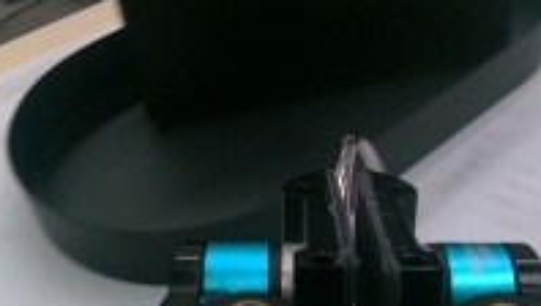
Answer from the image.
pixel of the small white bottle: No small white bottle in view.
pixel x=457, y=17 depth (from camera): 11.7 in.
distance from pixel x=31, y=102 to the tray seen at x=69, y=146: 1.1 in.
